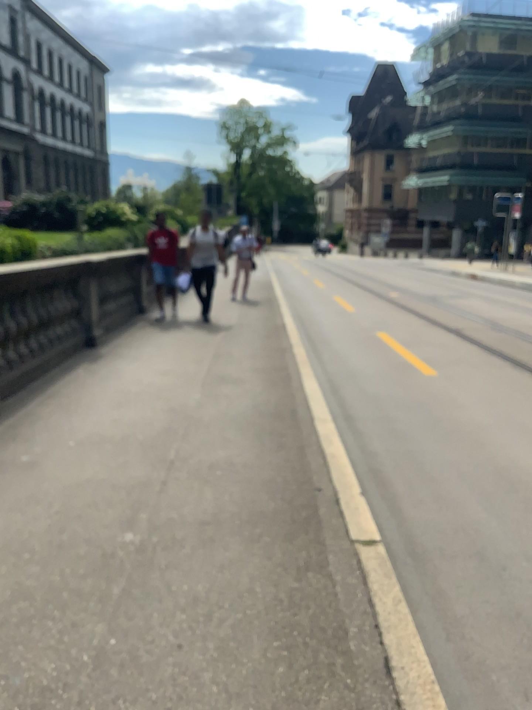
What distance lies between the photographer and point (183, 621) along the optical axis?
2.16 meters

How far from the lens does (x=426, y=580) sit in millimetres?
2627

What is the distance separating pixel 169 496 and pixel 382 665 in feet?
4.80

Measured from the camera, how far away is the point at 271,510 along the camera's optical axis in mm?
3010

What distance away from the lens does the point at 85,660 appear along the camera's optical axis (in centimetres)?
197

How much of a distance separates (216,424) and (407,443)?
136cm

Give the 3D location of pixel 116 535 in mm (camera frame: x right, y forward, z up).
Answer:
(-676, 2730, -855)

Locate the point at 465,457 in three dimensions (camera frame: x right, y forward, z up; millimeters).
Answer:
(1359, 4066, -747)

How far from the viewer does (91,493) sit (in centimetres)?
312

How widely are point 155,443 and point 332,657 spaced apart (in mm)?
2070

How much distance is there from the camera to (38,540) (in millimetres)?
2670

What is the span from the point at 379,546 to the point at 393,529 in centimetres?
34

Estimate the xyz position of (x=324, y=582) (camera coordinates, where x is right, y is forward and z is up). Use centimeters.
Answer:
(24, 243, -95)

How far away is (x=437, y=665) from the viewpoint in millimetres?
2113

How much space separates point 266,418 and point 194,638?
7.80 ft

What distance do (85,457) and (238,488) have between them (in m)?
0.98

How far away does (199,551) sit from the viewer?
261 centimetres

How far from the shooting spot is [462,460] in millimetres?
4012
